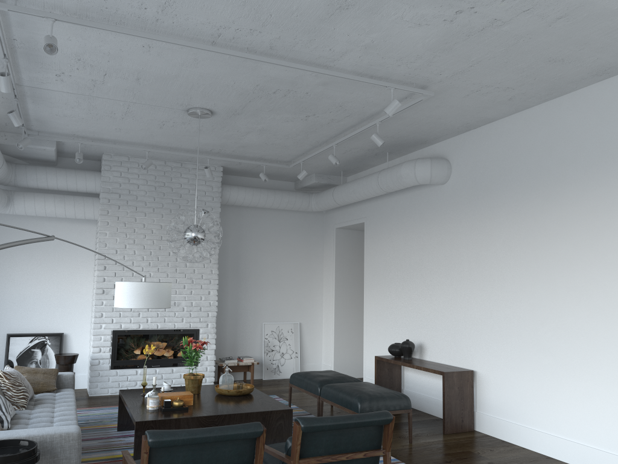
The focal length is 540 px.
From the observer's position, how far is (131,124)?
597cm

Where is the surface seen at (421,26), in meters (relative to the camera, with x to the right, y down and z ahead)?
(0.77, -1.40, 3.64)

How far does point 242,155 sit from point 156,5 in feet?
12.8

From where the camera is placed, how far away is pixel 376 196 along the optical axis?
7.72m

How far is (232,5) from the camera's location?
135 inches

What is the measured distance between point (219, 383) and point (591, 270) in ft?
11.5

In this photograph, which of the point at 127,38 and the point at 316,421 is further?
the point at 127,38

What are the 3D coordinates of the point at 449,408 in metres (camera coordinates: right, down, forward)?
(1.43, 1.79, 5.46)

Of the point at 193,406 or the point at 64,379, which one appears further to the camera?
the point at 64,379

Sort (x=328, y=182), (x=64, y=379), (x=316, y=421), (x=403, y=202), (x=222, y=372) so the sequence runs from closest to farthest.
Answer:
(x=316, y=421) → (x=64, y=379) → (x=403, y=202) → (x=222, y=372) → (x=328, y=182)

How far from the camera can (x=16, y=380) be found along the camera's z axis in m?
4.47

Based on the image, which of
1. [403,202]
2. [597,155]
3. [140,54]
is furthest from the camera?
[403,202]

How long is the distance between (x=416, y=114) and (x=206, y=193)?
11.6ft

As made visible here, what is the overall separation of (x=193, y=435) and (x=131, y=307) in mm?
1531

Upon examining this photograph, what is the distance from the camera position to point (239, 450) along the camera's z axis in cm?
296

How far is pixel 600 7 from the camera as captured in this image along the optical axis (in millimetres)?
3354

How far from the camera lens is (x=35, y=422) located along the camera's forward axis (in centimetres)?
403

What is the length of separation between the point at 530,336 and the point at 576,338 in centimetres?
50

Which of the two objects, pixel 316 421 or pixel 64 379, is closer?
pixel 316 421

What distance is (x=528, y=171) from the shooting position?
5.17 meters

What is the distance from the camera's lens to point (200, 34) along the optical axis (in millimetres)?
3809

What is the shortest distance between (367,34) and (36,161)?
5.38 m

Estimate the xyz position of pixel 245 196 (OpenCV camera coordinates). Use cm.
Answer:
(-97, -54, 816)
